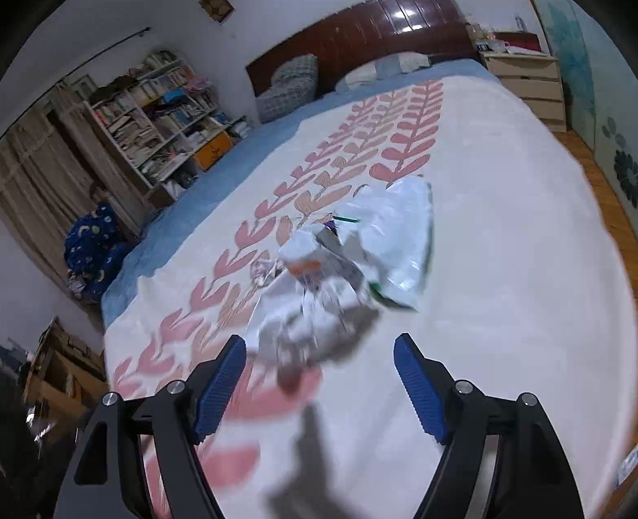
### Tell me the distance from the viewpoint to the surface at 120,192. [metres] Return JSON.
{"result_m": 1.81}

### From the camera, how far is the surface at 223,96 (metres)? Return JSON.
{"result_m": 2.29}

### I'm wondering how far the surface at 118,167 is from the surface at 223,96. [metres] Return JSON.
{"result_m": 1.40}

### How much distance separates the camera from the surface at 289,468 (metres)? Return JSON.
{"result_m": 0.11}

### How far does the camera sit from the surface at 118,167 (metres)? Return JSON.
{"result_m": 1.74}

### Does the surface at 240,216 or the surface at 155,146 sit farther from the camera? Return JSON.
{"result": "surface at 155,146"}

